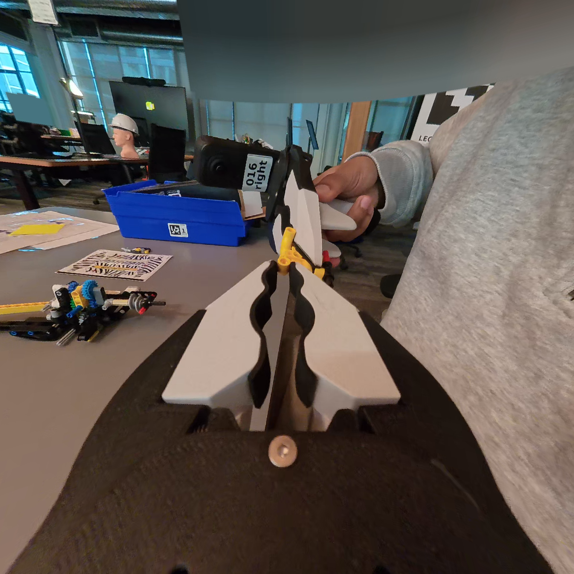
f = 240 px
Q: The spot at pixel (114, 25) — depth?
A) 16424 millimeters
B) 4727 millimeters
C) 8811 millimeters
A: B)
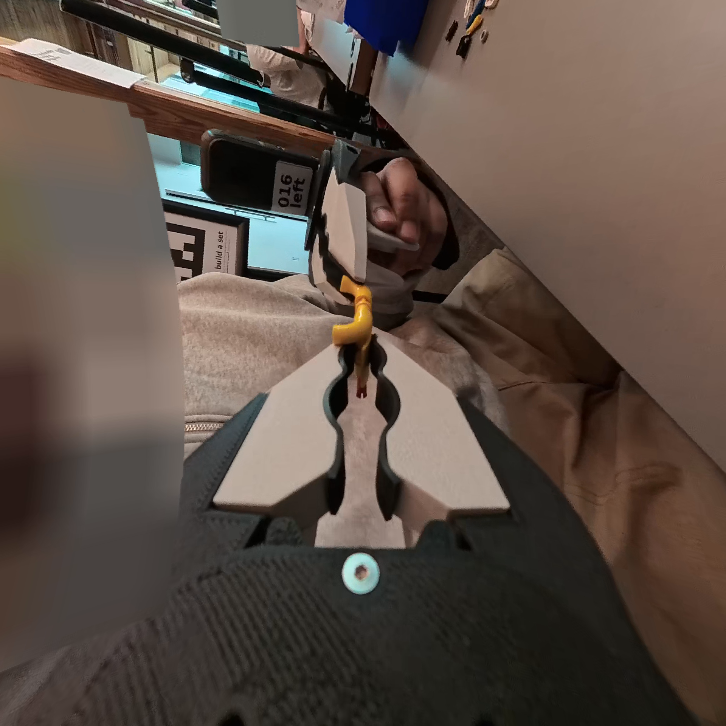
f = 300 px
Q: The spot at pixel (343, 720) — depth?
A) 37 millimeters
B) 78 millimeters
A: A)
